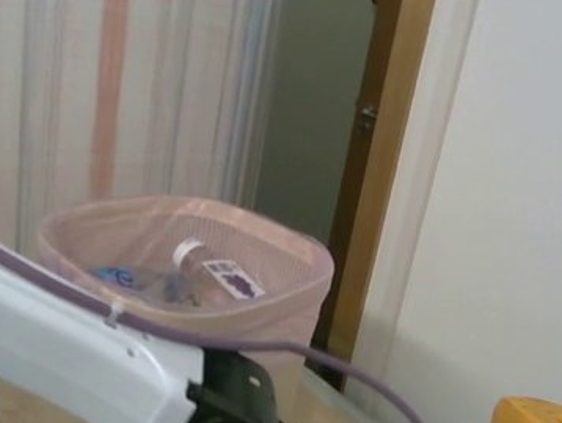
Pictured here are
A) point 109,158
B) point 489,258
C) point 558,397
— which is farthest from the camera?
point 109,158

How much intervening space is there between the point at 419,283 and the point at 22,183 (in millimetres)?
571

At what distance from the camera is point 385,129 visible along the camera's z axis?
919 millimetres

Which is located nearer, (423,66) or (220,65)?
(423,66)

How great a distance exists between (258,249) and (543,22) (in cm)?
41.9

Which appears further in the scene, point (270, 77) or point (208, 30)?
point (270, 77)

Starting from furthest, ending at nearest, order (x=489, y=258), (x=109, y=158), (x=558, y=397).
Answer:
(x=109, y=158), (x=489, y=258), (x=558, y=397)

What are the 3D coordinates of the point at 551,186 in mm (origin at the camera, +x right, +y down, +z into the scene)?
(312, -29, 736)

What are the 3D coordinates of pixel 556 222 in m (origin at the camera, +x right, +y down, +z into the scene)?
(0.317, 0.012, 0.737)

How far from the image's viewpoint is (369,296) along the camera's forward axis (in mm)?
969

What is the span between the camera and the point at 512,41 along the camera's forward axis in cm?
75.8

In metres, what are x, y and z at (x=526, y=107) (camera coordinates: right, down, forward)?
(0.290, -0.123, 0.751)

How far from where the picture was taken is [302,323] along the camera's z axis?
0.572 meters

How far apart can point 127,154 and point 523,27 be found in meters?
0.555

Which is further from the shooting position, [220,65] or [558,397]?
[220,65]

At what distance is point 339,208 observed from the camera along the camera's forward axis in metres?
2.482

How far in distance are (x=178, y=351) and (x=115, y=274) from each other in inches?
12.67

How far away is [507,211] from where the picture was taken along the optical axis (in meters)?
0.783

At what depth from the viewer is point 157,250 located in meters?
0.724

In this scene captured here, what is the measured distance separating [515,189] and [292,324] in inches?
14.65

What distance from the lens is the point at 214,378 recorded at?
35.4 centimetres

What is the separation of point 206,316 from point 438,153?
0.499 metres

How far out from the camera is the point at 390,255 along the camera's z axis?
36.73 inches
